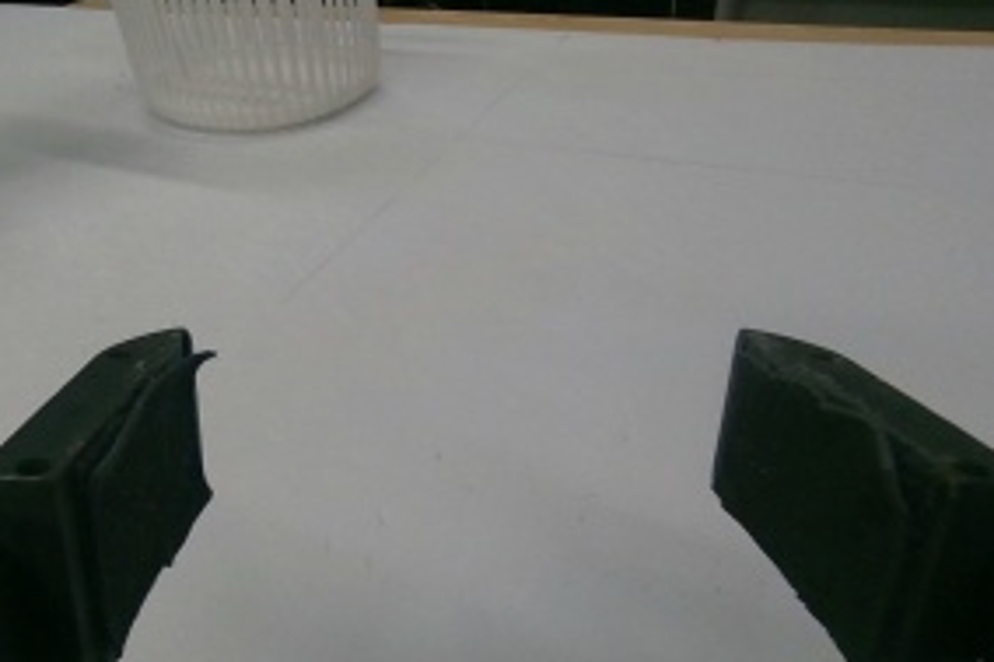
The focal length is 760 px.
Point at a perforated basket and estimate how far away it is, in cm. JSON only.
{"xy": [246, 12], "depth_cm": 31.9}
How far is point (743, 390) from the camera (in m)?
0.093
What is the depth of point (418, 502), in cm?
17.5
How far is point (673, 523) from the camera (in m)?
0.163
